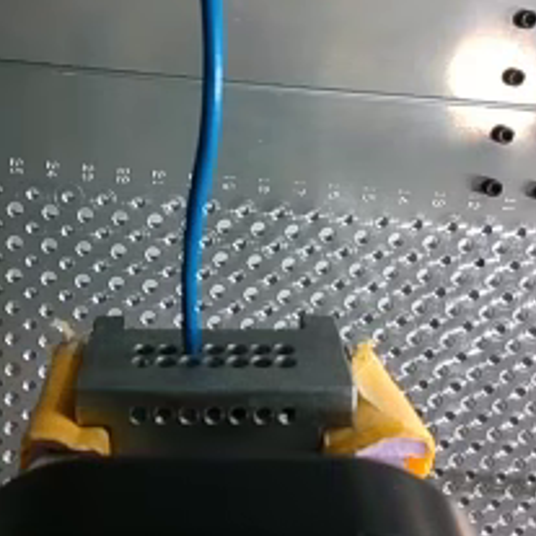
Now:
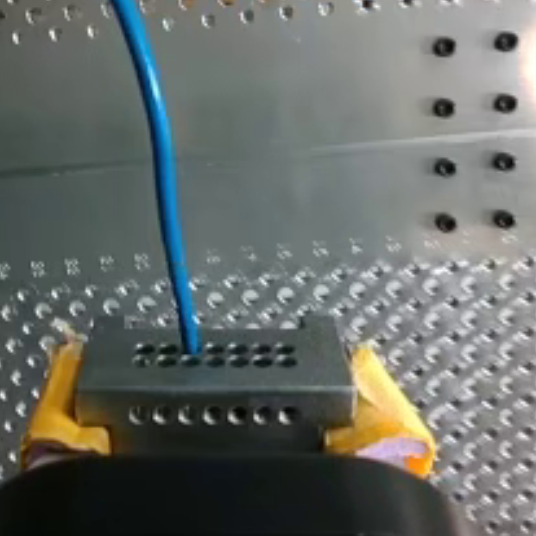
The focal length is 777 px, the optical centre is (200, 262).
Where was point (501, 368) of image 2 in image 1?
[509, 330]
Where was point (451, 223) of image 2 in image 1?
[497, 189]
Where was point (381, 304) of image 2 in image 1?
[414, 255]
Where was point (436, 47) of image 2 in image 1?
[518, 18]
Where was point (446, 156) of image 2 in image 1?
[507, 124]
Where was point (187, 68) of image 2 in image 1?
out of view
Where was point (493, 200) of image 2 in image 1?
out of view
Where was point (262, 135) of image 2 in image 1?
[338, 74]
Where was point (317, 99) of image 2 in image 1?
[397, 48]
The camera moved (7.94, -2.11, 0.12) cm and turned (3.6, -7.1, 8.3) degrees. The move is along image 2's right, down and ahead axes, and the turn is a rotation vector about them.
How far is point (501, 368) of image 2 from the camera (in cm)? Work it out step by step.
Same point in image 1: (509, 330)
Lens distortion: small
Without the rotation = (509, 330) rotated by (-3.6, 7.1, -8.3) degrees = (640, 329)
Disparity in x = 640 - 501 = 139 px
Pixels from centre = 640 - 200 = 440 px
Depth = (focal length × move right - pixels from centre × move ahead) / disparity = (777 × 7.94 - 440 × 0.12) / 139 = (6169.38 - 52.8) / 139 = 6116.58 / 139 = 44.0 cm
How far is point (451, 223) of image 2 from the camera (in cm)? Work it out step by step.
Same point in image 1: (497, 189)
Lens distortion: small
Without the rotation = (497, 189) rotated by (-3.6, 7.1, -8.3) degrees = (600, 184)
Disparity in x = 600 - 451 = 149 px
Pixels from centre = 600 - 200 = 400 px
Depth = (focal length × move right - pixels from centre × move ahead) / disparity = (777 × 7.94 - 400 × 0.12) / 149 = (6169.38 - 48) / 149 = 6121.38 / 149 = 41.1 cm
